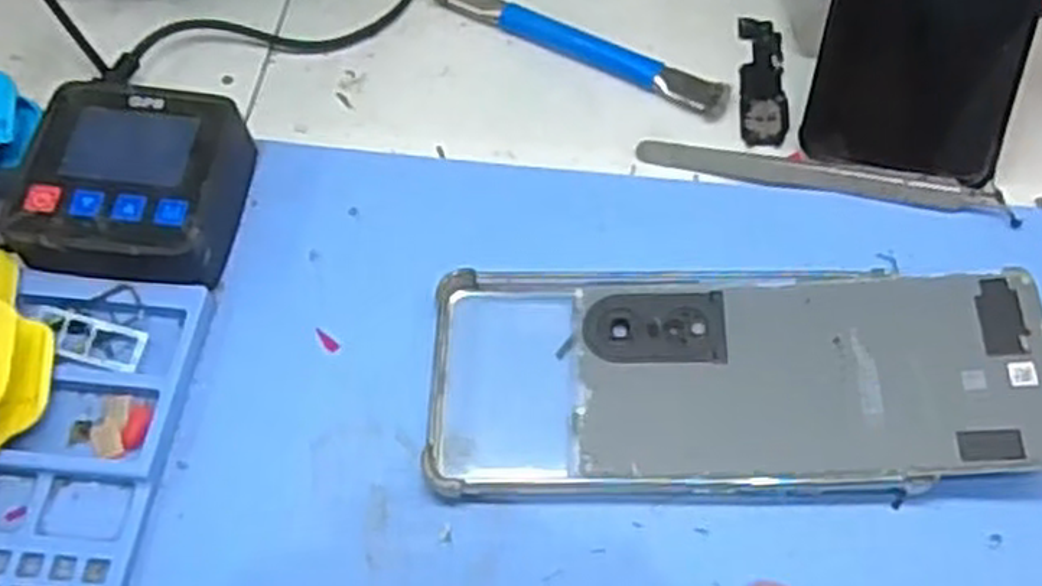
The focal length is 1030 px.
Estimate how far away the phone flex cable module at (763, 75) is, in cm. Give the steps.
Edges: (758, 19), (766, 147)
Real size ≈ 5.6 cm
Apparent size = √((766 − 758)² + (147 − 19)²) = 128 px
Depth = focal length × real size / apparent size = 1030 × 5.6 / 128 = 45.1 cm
